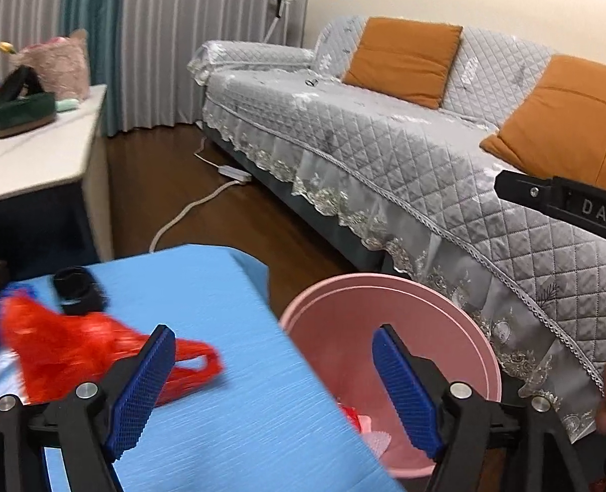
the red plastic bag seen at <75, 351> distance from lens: 131 mm
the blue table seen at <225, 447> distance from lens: 160 mm
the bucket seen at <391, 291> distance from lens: 387 mm
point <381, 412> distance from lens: 446 mm
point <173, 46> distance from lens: 1583 mm
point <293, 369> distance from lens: 220 mm
